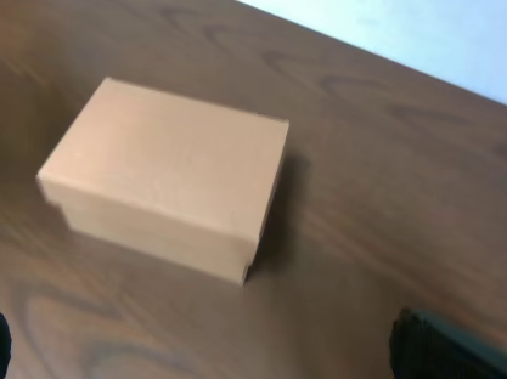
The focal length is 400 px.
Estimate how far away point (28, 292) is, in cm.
39.0
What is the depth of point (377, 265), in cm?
40.8
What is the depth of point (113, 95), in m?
0.393
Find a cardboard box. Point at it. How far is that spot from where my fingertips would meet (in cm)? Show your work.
Where the fingertips would meet: at (195, 339), depth ≈ 9.5 cm
Cardboard box: at (157, 174), depth ≈ 34.1 cm
Ahead = object depth - fingertip depth = 34.1 - 9.5 = 24.6 cm
Right of the fingertips ≈ -3.3 cm
Down from the fingertips ≈ -5.3 cm
Distance = sqrt(ahead^2 + right^2 + down^2) = sqrt(24.6^2 + (-3.3)^2 + (-5.3)^2) = 25.4 cm
